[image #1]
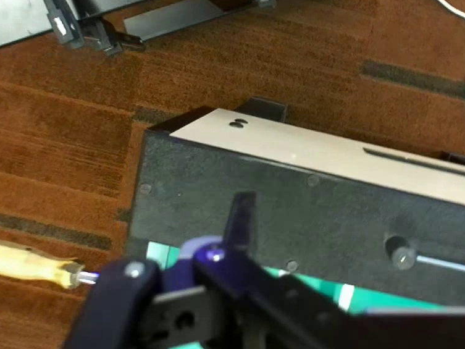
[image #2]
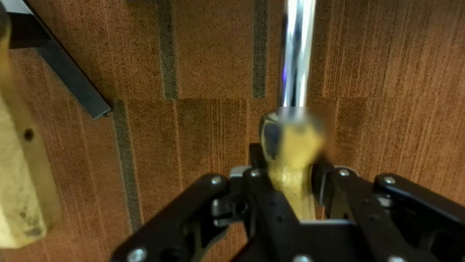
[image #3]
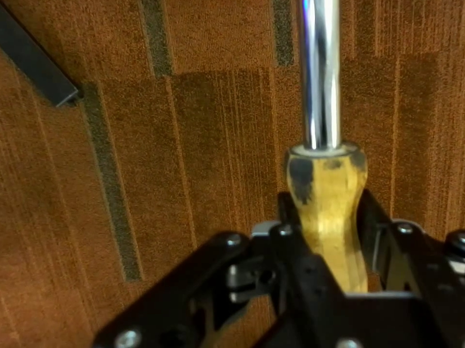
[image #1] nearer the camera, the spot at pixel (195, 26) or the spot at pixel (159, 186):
spot at pixel (159, 186)
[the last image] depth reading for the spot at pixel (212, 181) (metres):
1.05
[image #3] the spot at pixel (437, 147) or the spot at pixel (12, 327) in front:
spot at pixel (437, 147)
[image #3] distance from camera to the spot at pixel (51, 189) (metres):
1.05
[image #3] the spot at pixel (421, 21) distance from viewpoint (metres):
0.91
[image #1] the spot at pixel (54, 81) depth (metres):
1.40
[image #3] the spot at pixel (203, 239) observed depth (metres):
1.11
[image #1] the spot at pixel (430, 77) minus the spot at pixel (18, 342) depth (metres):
-0.37
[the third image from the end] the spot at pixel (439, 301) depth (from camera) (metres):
0.47
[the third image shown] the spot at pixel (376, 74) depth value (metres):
0.95
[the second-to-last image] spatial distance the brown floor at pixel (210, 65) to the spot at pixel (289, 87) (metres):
0.86
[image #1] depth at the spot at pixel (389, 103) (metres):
1.28
